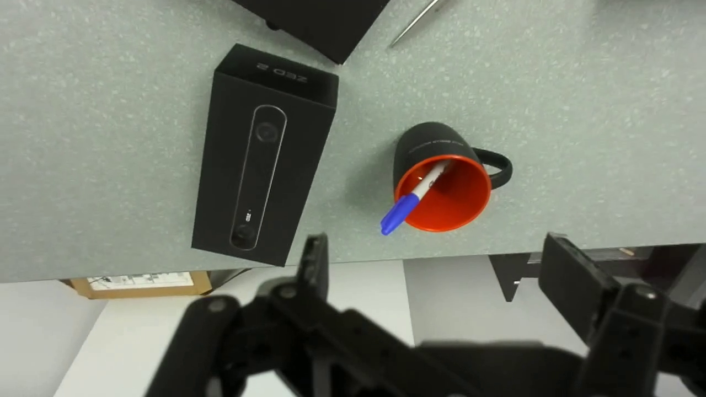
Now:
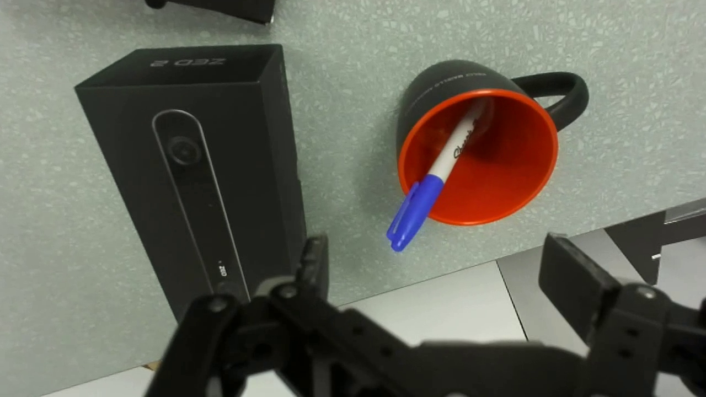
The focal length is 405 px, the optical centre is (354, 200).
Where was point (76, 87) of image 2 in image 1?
[215, 71]
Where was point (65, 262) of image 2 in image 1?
[85, 173]
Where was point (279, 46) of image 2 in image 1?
[337, 77]
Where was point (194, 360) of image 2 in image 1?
on the gripper
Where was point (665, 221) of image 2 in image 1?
[528, 261]
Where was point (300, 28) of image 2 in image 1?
[355, 71]
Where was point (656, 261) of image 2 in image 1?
[516, 286]
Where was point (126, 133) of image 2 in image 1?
[233, 109]
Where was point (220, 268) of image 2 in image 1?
[247, 214]
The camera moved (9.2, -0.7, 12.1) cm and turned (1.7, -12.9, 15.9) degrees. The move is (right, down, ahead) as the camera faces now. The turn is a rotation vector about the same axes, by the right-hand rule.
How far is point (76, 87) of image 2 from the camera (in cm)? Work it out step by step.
In image 1: (215, 71)
Lens distortion: small
With the camera's turn undone = (215, 71) rotated by (-1.7, 12.9, -15.9) degrees = (285, 119)
Shift in x = 285 - 76 = 209 px
Pixels from centre = 285 - 354 = -69 px
Depth = (focal length * move right - pixels from centre * move ahead) / shift = (405 * 9.2 - (-69) * 12.1) / 209 = (3726 - (-834.9)) / 209 = 4560.9 / 209 = 21.8 cm
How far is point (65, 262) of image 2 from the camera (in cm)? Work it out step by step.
In image 1: (85, 173)
Lens distortion: small
With the camera's turn undone = (85, 173) rotated by (-1.7, 12.9, -15.9) degrees = (204, 242)
Shift in x = 204 - 65 = 139 px
Pixels from centre = 204 - 354 = -150 px
Depth = (focal length * move right - pixels from centre * move ahead) / shift = (405 * 9.2 - (-150) * 12.1) / 139 = (3726 - (-1815)) / 139 = 5541 / 139 = 39.9 cm
